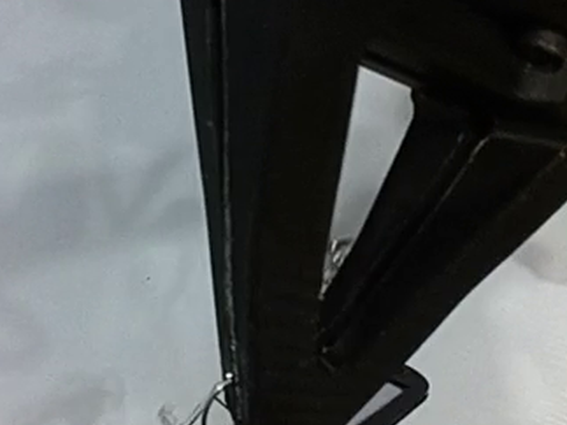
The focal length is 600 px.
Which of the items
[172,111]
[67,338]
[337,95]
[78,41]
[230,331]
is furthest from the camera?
[78,41]

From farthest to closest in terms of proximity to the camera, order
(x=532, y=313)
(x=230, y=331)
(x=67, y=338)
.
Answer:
(x=532, y=313)
(x=67, y=338)
(x=230, y=331)

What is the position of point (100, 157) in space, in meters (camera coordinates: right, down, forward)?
(-0.143, -0.043, 0.457)

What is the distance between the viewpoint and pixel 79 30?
21.98 inches

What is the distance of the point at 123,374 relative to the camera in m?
0.35

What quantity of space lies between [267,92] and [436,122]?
0.05 meters

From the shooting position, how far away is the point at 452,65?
0.239ft

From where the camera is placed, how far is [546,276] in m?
0.42

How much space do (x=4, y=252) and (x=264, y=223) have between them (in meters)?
0.38

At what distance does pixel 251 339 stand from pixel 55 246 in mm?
360

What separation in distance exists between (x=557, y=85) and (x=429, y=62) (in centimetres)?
1.8

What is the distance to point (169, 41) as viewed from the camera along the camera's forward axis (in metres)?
0.55

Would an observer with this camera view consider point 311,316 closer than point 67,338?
Yes

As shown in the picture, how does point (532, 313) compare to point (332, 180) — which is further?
point (532, 313)

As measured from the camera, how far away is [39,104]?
490mm

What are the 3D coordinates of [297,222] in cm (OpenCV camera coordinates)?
(0.2, 0.1, 7.1)

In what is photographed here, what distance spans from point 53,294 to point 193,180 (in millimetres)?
136

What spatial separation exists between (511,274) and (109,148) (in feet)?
1.06

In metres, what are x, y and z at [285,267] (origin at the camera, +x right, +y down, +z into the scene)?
(0.000, 0.007, 0.074)

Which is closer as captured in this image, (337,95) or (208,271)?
(337,95)

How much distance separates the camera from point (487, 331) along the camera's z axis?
0.39 m

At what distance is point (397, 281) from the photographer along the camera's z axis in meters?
0.09

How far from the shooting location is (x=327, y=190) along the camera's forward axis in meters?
0.07
